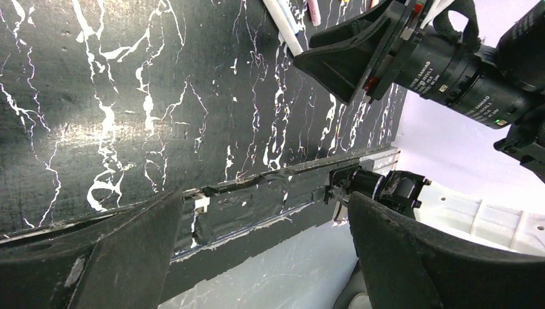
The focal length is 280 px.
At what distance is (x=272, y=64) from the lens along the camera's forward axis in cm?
33.2

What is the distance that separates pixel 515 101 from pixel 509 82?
18mm

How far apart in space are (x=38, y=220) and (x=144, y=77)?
0.132 m

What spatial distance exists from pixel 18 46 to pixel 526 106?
0.371 m

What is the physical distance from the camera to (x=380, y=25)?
218 mm

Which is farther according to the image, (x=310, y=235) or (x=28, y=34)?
(x=310, y=235)

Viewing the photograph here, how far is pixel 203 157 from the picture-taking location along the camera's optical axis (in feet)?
0.972

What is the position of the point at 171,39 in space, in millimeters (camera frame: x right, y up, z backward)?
(-81, 100, -235)

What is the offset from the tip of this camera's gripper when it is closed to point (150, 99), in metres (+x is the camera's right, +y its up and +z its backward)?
(-0.098, 0.068, -0.087)

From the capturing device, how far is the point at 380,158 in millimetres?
707

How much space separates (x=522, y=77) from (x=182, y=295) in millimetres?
389

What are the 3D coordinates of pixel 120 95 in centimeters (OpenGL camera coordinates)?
(-11.6, 4.9, -21.8)

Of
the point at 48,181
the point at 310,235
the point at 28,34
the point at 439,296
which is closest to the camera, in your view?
the point at 439,296

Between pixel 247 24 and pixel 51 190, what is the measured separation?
23.1 cm

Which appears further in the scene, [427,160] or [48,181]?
[427,160]

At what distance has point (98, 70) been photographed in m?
0.202

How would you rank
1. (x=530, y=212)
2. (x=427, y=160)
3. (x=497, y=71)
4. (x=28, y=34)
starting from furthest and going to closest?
1. (x=427, y=160)
2. (x=530, y=212)
3. (x=497, y=71)
4. (x=28, y=34)

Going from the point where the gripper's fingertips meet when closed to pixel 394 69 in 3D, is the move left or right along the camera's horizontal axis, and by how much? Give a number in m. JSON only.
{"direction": "right", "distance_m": 0.114}

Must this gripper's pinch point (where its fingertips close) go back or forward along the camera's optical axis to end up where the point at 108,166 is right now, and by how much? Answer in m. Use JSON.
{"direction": "forward", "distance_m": 0.077}

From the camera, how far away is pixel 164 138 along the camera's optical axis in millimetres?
257

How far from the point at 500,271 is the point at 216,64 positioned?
10.57 inches

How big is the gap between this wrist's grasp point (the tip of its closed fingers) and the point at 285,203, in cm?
29.9

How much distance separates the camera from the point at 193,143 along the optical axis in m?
0.282

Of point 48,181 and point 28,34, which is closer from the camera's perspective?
point 28,34

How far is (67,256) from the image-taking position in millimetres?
64

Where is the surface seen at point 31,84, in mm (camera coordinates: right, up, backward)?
(-152, 47, -176)

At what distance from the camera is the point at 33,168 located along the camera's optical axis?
18.9 cm
